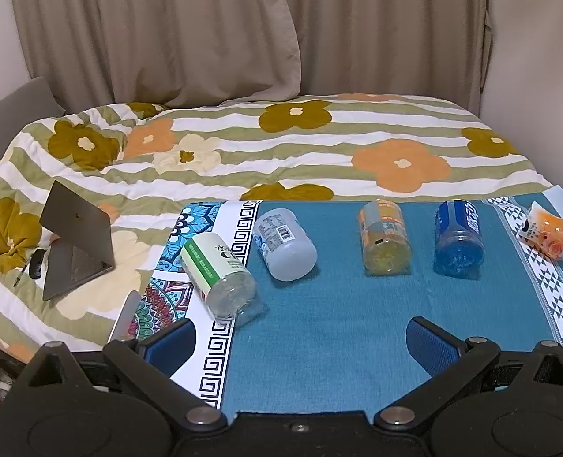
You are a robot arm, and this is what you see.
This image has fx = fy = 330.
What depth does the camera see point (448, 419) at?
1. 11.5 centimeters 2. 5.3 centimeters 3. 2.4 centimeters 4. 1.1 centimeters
2
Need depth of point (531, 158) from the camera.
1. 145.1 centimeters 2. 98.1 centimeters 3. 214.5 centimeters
2
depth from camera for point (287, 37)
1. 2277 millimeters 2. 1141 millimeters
2
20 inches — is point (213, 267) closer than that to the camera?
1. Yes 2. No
1
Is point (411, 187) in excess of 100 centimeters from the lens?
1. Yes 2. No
2
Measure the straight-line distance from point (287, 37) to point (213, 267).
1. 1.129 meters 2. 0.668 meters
1
